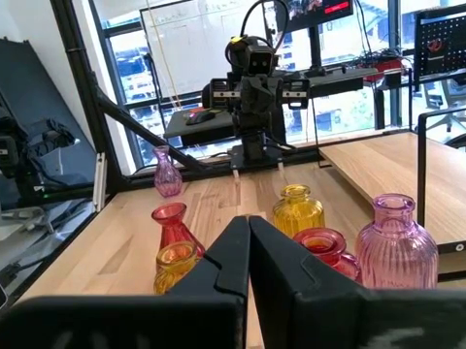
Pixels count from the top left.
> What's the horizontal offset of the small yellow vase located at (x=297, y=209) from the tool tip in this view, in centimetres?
7.8 cm right
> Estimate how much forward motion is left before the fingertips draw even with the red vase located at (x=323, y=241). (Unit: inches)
3.4 in
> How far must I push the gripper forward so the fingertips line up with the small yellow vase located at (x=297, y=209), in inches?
9.0 in
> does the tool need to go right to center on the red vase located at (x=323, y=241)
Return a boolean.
true
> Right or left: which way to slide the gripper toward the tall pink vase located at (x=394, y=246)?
right
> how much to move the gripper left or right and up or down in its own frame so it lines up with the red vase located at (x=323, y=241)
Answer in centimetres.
5.9 cm right; 6.1 cm down
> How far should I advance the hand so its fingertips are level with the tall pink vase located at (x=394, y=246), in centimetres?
10.9 cm
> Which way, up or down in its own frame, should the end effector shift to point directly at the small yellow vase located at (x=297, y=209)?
down
